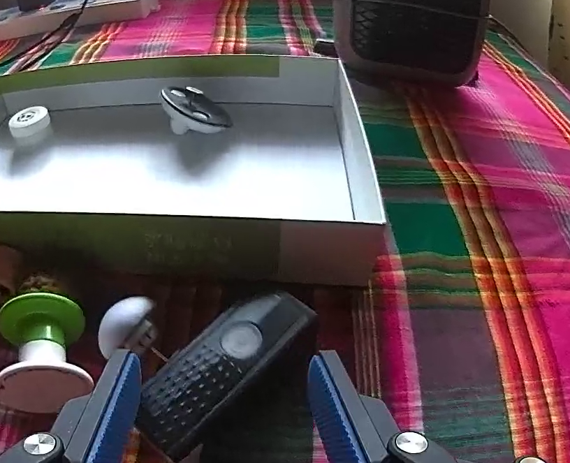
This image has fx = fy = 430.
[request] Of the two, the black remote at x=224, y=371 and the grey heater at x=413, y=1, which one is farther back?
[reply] The grey heater.
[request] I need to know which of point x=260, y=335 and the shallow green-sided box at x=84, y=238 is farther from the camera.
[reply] The shallow green-sided box at x=84, y=238.
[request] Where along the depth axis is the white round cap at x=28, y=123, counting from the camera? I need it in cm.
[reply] Around 22.0 cm.
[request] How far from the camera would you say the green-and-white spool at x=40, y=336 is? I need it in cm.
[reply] Around 12.1 cm.
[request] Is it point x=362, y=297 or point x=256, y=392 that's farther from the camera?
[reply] Point x=362, y=297.
